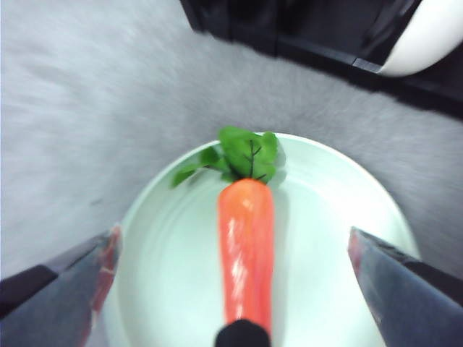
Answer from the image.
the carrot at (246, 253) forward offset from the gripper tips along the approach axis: 5.6 cm
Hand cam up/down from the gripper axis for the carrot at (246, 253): down
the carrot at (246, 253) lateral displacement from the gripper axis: right by 0.6 cm
